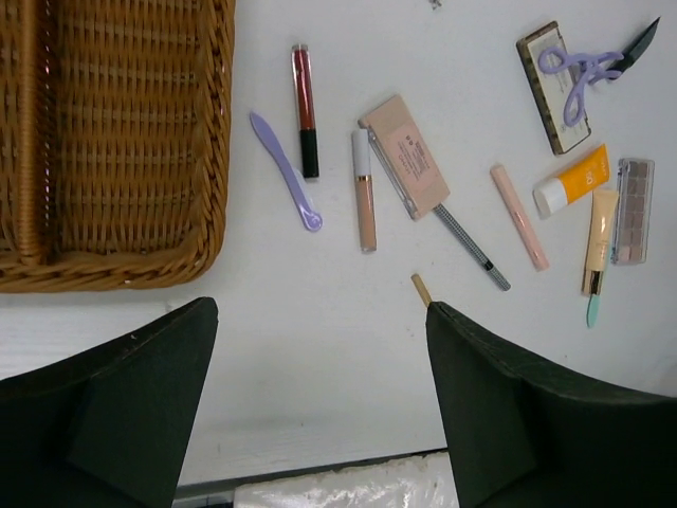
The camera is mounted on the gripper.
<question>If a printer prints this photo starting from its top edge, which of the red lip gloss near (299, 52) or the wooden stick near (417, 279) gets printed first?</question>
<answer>the red lip gloss</answer>
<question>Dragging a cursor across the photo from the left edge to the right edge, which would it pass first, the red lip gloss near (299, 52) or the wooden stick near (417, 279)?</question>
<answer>the red lip gloss</answer>
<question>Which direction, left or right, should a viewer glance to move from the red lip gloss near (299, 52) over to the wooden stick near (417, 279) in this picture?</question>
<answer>right</answer>
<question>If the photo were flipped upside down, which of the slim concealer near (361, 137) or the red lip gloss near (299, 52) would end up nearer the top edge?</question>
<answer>the slim concealer</answer>
